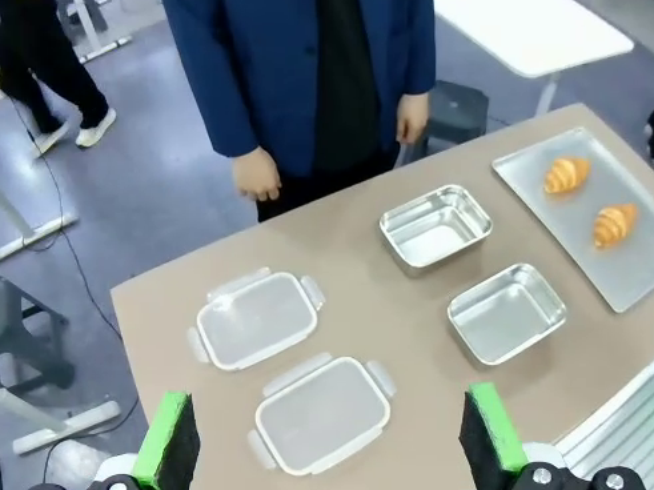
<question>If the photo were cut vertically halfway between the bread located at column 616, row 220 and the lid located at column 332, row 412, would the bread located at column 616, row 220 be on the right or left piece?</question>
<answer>right</answer>
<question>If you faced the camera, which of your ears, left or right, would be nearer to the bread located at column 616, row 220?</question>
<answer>left</answer>
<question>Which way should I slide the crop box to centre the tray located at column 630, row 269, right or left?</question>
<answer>right</answer>
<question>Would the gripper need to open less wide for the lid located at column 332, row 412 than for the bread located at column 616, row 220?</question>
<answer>no</answer>
